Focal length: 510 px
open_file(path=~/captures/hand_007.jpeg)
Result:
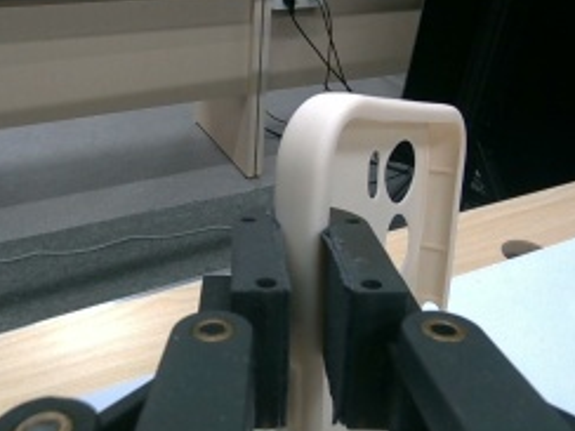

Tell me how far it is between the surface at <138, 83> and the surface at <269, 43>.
0.43 meters

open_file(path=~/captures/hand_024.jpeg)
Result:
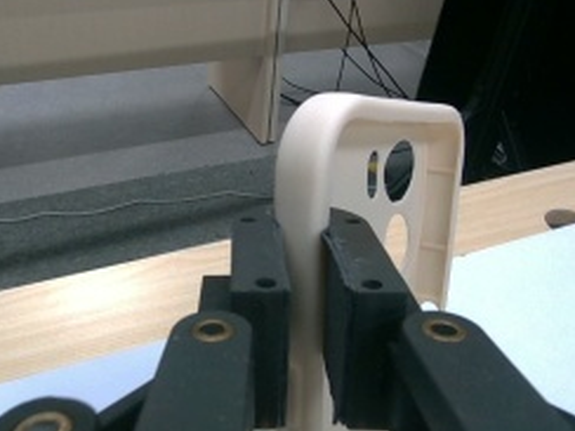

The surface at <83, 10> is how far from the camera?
1.29 meters

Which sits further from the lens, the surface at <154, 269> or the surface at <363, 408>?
the surface at <154, 269>

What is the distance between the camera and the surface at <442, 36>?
1.38 meters

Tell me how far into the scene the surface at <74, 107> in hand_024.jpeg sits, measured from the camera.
1.93 meters

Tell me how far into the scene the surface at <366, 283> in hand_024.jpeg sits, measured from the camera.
0.08 meters

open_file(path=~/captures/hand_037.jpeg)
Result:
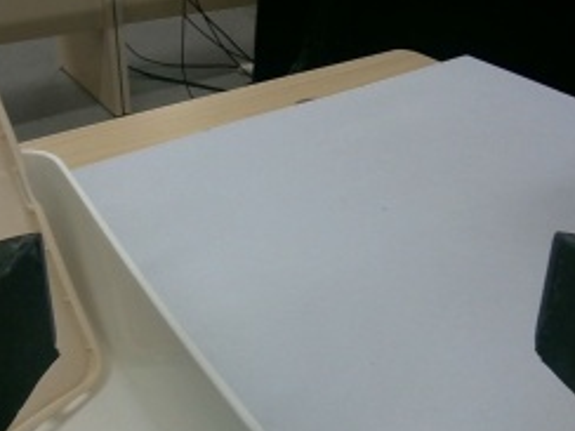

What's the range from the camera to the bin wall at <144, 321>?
0.18 meters

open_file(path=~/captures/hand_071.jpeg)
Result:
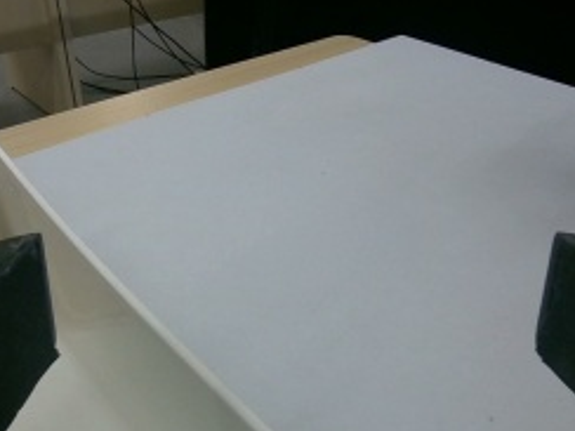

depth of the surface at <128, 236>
0.31 meters

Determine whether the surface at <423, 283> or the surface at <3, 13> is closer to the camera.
the surface at <423, 283>

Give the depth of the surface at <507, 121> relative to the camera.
0.50 meters

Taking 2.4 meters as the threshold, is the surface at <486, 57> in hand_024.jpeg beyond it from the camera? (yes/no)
no

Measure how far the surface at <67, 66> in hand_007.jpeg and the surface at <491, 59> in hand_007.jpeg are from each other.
1.13 meters

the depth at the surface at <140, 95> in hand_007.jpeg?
1.51 meters

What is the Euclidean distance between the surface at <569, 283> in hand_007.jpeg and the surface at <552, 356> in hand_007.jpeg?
0.10 meters

